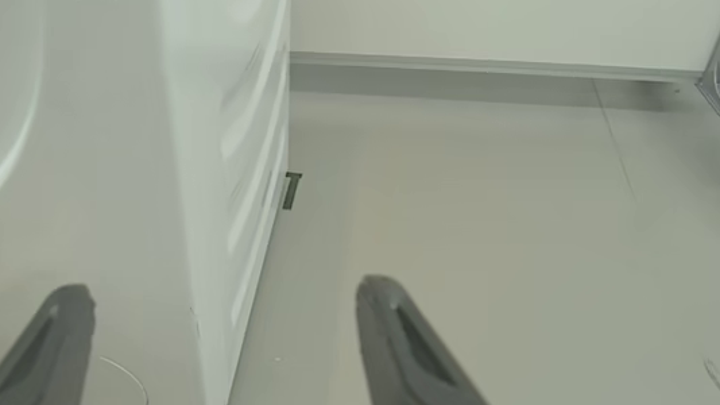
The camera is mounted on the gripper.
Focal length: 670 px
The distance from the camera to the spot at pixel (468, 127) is 101.9 centimeters.
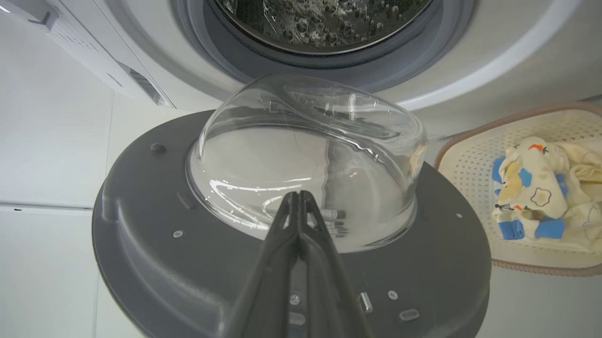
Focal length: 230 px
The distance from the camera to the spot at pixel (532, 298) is 42.0 centimeters.
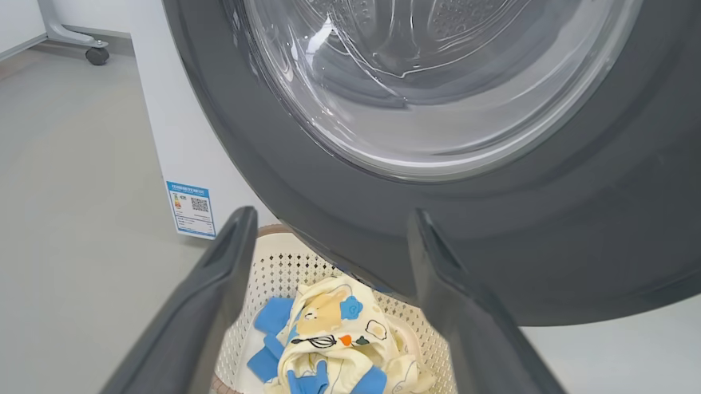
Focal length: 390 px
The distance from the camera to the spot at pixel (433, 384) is 45.9 centimeters.
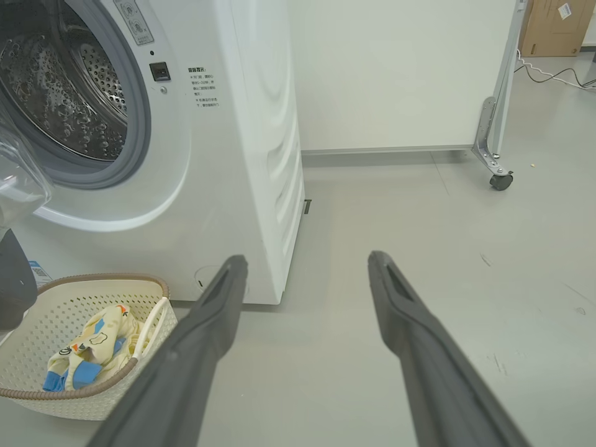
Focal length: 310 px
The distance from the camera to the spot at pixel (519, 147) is 110.1 centimeters.
